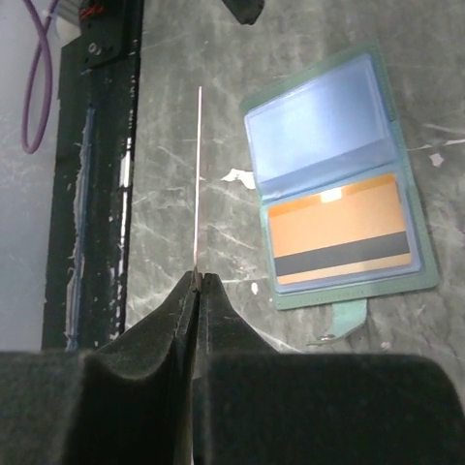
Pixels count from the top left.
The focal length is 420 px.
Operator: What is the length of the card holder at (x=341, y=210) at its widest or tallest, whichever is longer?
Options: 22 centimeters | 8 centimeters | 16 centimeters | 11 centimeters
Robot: 16 centimeters
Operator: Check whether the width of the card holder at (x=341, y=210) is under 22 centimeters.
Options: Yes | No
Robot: Yes
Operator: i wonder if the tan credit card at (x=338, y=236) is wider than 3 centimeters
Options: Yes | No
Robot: Yes
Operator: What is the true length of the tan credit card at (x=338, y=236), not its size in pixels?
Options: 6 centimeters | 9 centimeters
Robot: 9 centimeters
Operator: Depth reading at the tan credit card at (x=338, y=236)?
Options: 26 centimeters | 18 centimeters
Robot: 26 centimeters
